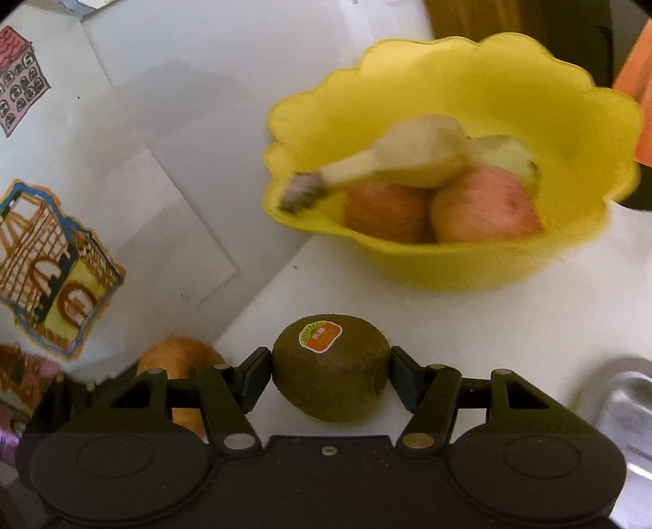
distance from camera to the white tabletop at pixel (469, 326) ... 16.3cm
distance from camera to the spot at (339, 36) ... 20.0cm
distance from camera to the spot at (148, 213) ... 15.8cm
distance from camera to the stickered kiwi at pixel (330, 366) ... 11.8cm
distance from camera to the spot at (389, 160) ... 10.4cm
